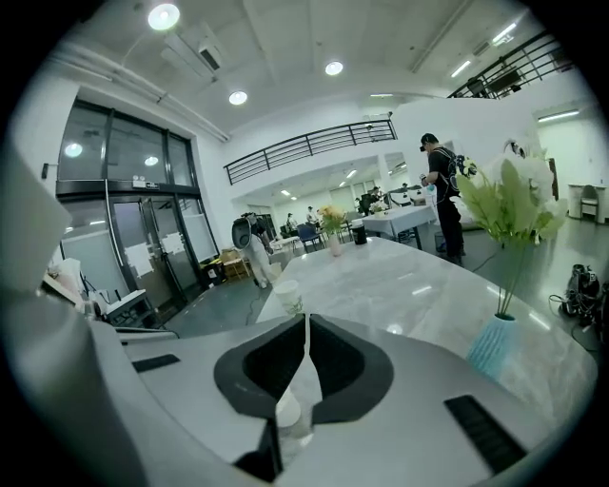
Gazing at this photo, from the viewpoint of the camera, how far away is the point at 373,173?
5.504 meters

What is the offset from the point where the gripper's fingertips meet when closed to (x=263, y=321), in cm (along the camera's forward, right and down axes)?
(30.2, -13.3, 18.6)

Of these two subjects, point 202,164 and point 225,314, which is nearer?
point 225,314

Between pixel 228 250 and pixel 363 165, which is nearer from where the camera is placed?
pixel 228 250

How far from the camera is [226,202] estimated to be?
14.255ft

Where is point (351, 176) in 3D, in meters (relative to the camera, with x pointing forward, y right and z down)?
(5.582, 1.834, -2.880)

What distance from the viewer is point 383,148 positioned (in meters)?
4.007

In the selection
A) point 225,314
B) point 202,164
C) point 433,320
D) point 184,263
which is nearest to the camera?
point 433,320

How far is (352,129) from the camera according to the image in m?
4.017

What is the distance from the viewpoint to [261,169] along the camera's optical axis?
4511 mm

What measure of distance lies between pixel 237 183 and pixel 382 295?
17.976ft

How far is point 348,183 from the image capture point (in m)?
5.712

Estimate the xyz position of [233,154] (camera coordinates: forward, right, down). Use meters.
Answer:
(4.385, -2.702, -3.285)

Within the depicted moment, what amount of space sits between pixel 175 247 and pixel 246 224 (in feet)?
7.065

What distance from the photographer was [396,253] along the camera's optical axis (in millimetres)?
597

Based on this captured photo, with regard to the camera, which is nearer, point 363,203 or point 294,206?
point 363,203

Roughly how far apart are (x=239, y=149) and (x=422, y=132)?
577.4 cm

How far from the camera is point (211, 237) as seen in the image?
3.764 m

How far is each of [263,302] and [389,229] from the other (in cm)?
189.4

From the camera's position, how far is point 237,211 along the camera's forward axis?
15.948ft

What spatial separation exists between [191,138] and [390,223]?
5681mm

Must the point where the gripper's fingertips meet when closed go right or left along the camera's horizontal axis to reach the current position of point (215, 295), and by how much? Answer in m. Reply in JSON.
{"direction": "left", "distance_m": 1.976}

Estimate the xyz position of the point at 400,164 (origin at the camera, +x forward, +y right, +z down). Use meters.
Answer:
(4.974, 3.872, -3.400)

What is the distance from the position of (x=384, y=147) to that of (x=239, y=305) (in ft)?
19.551

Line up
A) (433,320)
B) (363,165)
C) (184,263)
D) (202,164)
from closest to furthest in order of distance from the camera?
(433,320)
(184,263)
(202,164)
(363,165)

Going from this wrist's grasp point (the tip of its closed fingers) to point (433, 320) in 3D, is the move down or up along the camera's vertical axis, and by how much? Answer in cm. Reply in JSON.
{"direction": "down", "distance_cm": 10.7}

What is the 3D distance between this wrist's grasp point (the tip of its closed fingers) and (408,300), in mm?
348
